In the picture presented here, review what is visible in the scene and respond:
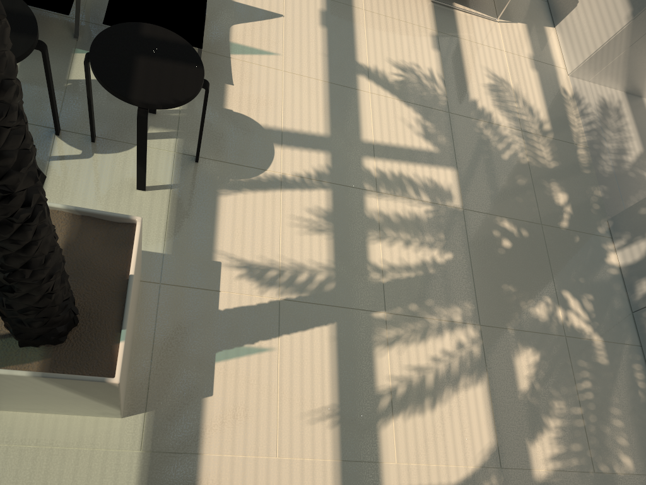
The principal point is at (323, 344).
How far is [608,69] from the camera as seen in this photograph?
610cm

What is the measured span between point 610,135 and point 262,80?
386 centimetres

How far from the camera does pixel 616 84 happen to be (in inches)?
248

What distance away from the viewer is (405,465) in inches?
146

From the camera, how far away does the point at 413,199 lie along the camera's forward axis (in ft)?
15.5

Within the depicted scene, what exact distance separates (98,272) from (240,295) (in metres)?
1.10

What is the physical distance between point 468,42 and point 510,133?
1217mm

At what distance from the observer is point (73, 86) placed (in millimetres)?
4100

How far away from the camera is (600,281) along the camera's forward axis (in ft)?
16.4

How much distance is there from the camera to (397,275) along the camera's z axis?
4336 millimetres

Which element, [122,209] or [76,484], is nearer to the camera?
[76,484]

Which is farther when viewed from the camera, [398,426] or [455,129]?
[455,129]

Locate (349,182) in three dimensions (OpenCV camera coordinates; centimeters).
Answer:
(22, -135, 456)

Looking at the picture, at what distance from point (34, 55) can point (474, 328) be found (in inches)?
155

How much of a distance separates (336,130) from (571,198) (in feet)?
7.94

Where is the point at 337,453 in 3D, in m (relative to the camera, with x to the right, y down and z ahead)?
(0.09, 0.71, 3.61)

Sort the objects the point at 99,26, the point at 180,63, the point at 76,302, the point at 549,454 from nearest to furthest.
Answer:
the point at 76,302 → the point at 180,63 → the point at 549,454 → the point at 99,26

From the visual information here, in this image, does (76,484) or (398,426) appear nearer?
(76,484)

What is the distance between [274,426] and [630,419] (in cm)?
297

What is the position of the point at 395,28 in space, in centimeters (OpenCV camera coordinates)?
(73, -319, 555)

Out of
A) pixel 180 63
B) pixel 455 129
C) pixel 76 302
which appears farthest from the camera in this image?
pixel 455 129

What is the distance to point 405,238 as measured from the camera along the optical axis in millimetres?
4508

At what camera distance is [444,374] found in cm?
410
